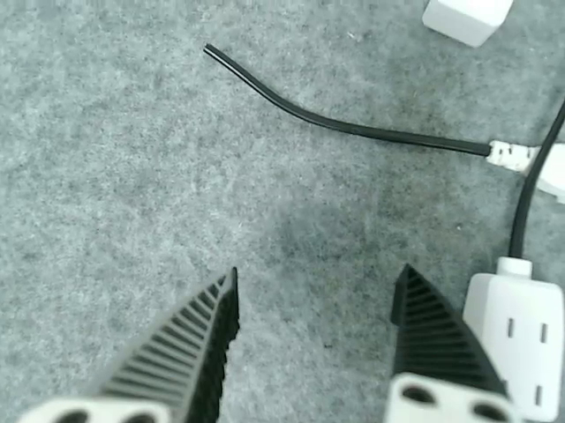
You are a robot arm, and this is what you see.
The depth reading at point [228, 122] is 6.9 inches.
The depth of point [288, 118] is 6.9 inches.
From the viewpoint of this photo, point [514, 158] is 6.6 inches away.
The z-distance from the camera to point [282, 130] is 6.9 inches.
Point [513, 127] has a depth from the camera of 6.9 inches.
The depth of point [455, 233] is 6.7 inches.
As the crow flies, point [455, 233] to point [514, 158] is 1.6 inches.
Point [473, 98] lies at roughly 7.0 inches from the camera.
